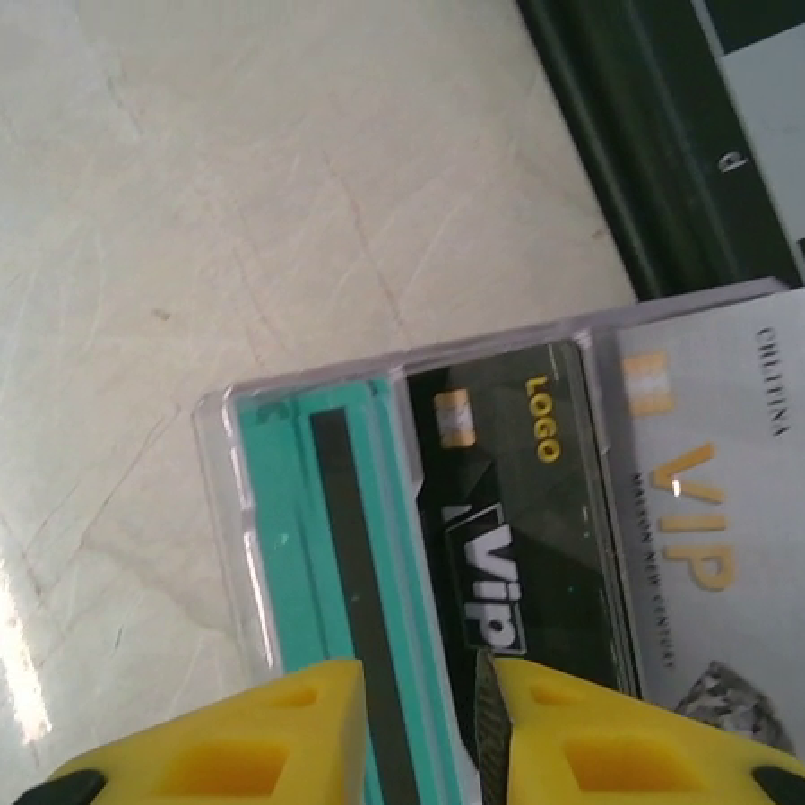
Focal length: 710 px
Does a push to the right in the image carry the pale grey card @ [728, 538] away from or toward the teal card @ [320, 592]?
a) toward b) away from
=> b
If the frame stays fixed, which way must the picture move to put the pale grey card @ [728, 538] in the centre, left or right?
a) left b) right
=> a
If a robot mixed up left and right and fetched what it thought was the right one of the teal card @ [320, 592] and the black card @ [522, 520] in this image, which would it bring, the teal card @ [320, 592] or the black card @ [522, 520]?
a) the teal card b) the black card
=> a
